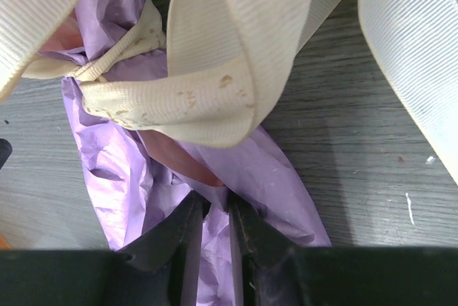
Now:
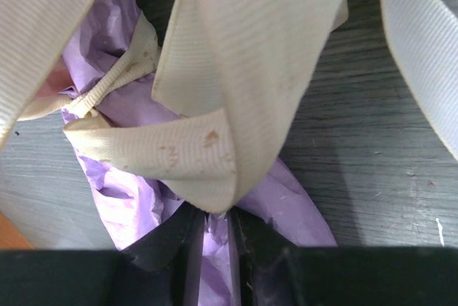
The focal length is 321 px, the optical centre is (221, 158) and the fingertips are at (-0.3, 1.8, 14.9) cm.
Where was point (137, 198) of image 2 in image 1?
[128, 180]
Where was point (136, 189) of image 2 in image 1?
[128, 169]
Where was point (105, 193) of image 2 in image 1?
[97, 174]
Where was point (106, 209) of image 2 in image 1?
[96, 192]
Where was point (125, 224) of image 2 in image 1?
[114, 208]
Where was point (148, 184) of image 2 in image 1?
[146, 161]
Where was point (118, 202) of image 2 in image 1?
[109, 184]
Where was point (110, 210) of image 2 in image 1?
[100, 193]
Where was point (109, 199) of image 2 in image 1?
[100, 181]
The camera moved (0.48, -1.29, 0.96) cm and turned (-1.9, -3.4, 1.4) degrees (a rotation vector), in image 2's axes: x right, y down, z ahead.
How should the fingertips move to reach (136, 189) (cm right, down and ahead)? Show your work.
In image 1: (128, 169)
Lens distortion: small
Corrected for the turn = (128, 169) rotated by (1.9, 3.4, -1.4) degrees = (149, 160)
Disparity in y = 160 - 189 = -29 px
Pixels from centre = 160 - 158 = 2 px
Depth = (focal length × move down - pixels from centre × move ahead) / disparity = (321 × (-1.29) - 2 × 0.96) / (-29) = (-414.09 - 1.92) / (-29) = -416.01 / (-29) = 14.3 cm
Right of the camera = (x - centre x) × depth / focal length = (136 - 221) × 14.3 / 321 = -3.8 cm
Down from the camera = (y - centre y) × depth / focal length = (189 - 158) × 14.3 / 321 = 1.4 cm
Offset = (right, down, depth) - fingertips = (-3.8, 1.4, 14.3) - (-0.3, 1.8, 14.9) = (-3.5, -0.4, -0.6) cm
If I closed now, would that point be between the fingertips? maybe
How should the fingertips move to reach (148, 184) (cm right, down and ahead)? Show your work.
In image 1: (146, 161)
Lens distortion: small
Corrected for the turn = (146, 161) rotated by (1.9, 3.4, -1.4) degrees = (166, 152)
Disparity in y = 152 - 184 = -32 px
Pixels from centre = 152 - 158 = -6 px
Depth = (focal length × move down - pixels from centre × move ahead) / disparity = (321 × (-1.29) - (-6) × 0.96) / (-32) = (-414.09 - (-5.76)) / (-32) = -408.33 / (-32) = 12.8 cm
Right of the camera = (x - centre x) × depth / focal length = (148 - 221) × 12.8 / 321 = -2.9 cm
Down from the camera = (y - centre y) × depth / focal length = (184 - 158) × 12.8 / 321 = 1.0 cm
Offset = (right, down, depth) - fingertips = (-2.9, 1.0, 12.8) - (-0.3, 1.8, 14.9) = (-2.6, -0.8, -2.1) cm
If I closed now, would that point be between the fingertips? no
